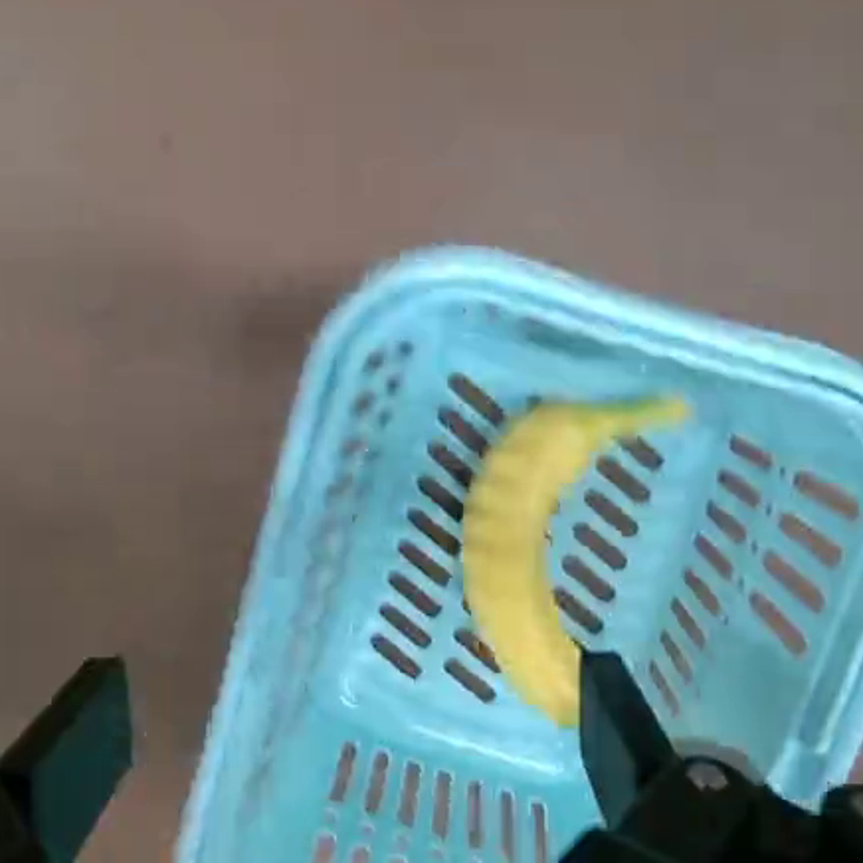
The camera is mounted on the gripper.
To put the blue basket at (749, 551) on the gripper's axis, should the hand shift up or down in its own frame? down
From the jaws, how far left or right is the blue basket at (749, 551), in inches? 6 in to the right
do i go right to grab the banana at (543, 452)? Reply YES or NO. YES
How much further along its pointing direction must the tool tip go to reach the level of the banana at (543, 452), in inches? 8 in
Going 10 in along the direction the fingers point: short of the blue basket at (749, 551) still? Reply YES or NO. NO
